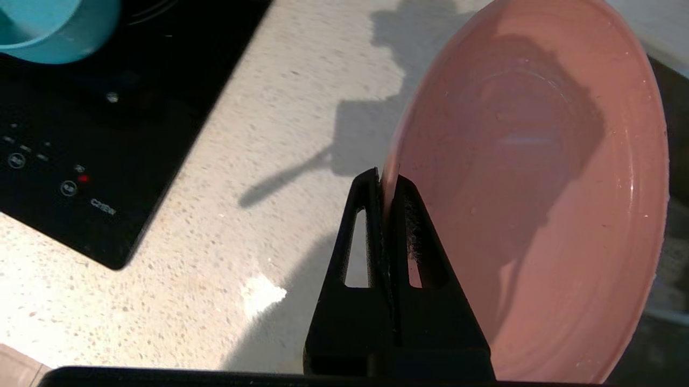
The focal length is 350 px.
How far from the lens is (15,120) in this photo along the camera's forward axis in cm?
26.5

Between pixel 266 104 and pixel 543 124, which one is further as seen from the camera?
pixel 266 104

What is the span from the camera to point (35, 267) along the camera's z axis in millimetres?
276

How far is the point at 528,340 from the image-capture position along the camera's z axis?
18.3 centimetres

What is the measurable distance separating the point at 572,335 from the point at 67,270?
36.0 centimetres

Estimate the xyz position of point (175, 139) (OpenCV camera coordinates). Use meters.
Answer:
(-0.136, -0.047, 0.276)

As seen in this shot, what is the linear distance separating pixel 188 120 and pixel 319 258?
0.153 metres

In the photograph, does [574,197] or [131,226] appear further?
[131,226]

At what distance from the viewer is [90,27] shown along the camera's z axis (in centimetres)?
23.8

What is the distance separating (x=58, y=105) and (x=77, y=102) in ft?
0.047

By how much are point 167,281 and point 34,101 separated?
0.172 meters

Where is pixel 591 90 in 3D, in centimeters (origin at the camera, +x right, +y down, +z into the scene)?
(13.4, -5.9, 18.8)

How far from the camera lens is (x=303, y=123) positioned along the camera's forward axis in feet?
0.933

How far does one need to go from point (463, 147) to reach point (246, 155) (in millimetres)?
179

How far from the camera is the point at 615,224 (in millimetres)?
201

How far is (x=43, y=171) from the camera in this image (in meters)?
0.269

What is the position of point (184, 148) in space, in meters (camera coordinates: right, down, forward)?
(-0.129, -0.040, 0.277)

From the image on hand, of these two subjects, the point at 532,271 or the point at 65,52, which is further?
the point at 65,52

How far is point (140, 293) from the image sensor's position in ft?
0.926

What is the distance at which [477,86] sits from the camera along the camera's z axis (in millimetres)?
163

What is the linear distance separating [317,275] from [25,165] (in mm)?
245
